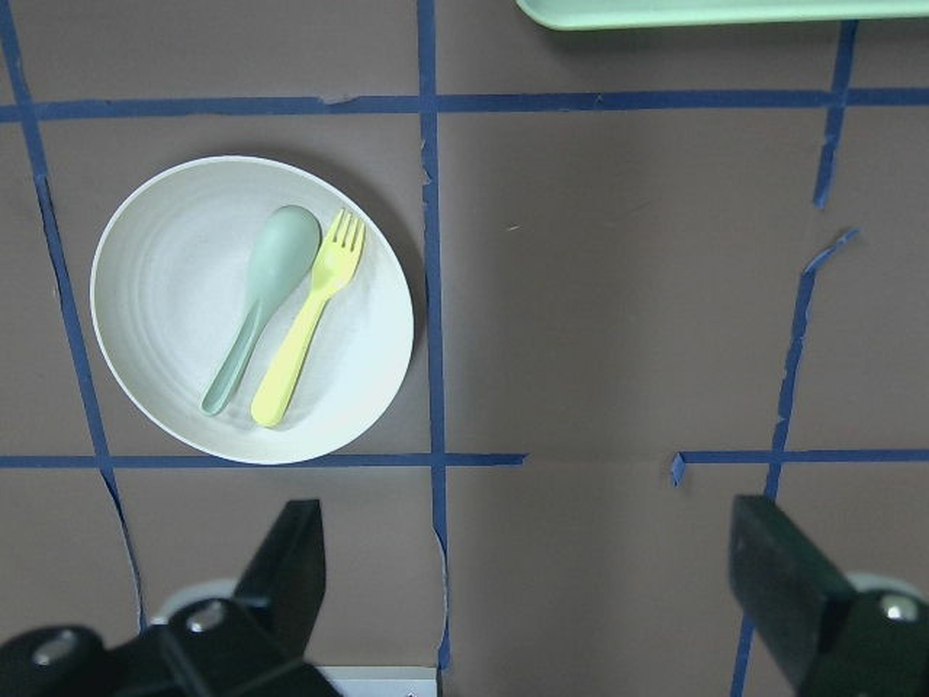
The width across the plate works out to eight inches.
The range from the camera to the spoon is seventeen inches.
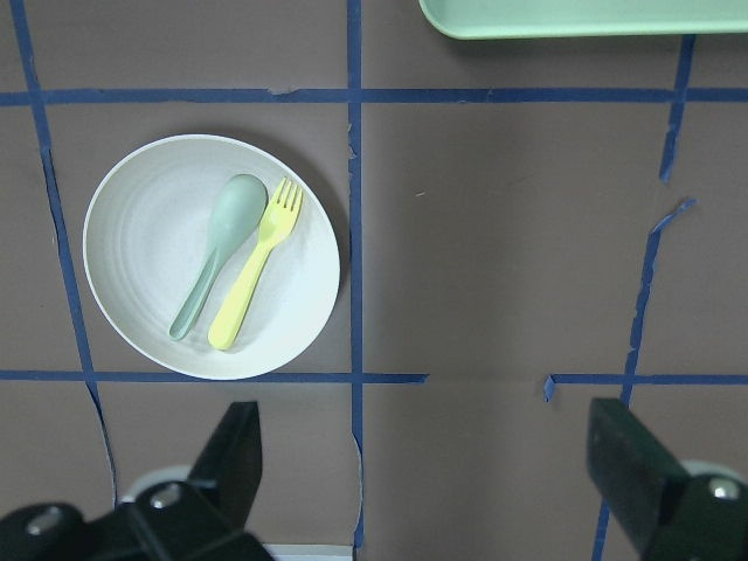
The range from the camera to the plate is seventeen inches.
